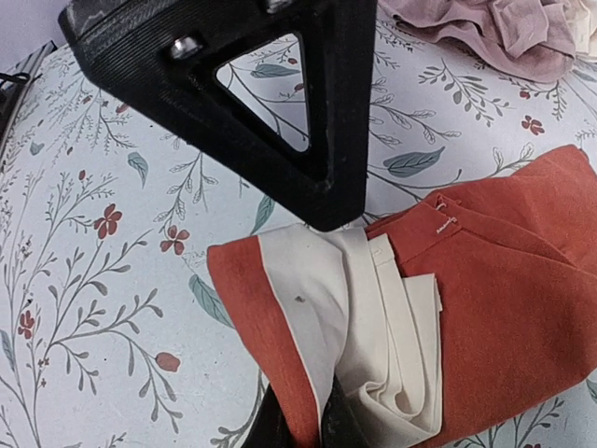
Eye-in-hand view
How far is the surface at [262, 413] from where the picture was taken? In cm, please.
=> 6.9 cm
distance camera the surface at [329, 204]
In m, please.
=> 0.089 m
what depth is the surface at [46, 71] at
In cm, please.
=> 27.3 cm
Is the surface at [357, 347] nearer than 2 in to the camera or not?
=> No
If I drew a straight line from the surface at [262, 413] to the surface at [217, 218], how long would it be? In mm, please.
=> 91 mm
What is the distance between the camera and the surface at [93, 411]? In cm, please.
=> 10.0 cm
